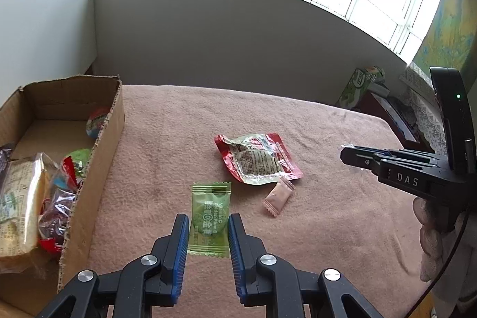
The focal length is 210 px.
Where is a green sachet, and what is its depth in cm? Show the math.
Location: (209, 198)
Endpoints: (208, 255), (210, 184)
Size in the image = sqrt((210 - 208)^2 + (255 - 184)^2) = 71 px
Actual size: about 4.4 cm
Depth = focal length * actual size / size in the image = 210 * 4.4 / 71 = 13.0 cm
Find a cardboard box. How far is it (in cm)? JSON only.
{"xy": [45, 116], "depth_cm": 23.0}
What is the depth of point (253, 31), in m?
0.636
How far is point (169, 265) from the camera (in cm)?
7.5
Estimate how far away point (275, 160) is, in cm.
25.1
